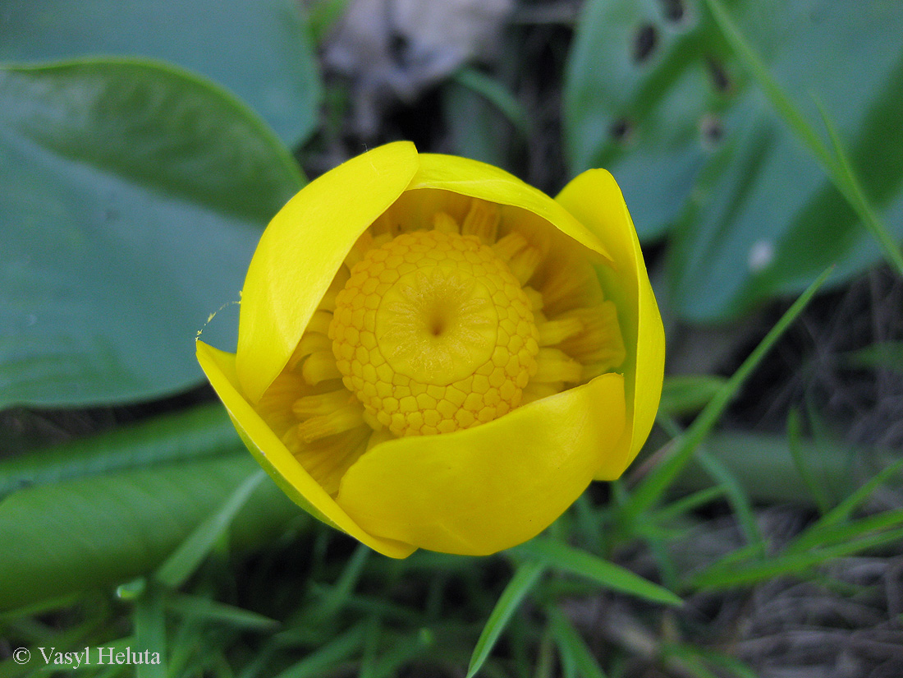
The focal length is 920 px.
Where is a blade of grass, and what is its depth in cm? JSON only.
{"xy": [711, 415], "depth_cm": 10.2}
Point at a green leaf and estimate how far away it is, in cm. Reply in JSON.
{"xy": [595, 569], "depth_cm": 10.0}
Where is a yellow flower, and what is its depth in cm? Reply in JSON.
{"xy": [442, 352], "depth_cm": 9.2}
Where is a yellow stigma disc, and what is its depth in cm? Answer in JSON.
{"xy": [433, 334], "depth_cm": 9.4}
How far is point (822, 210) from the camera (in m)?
0.132
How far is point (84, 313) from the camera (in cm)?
11.4
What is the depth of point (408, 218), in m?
0.107
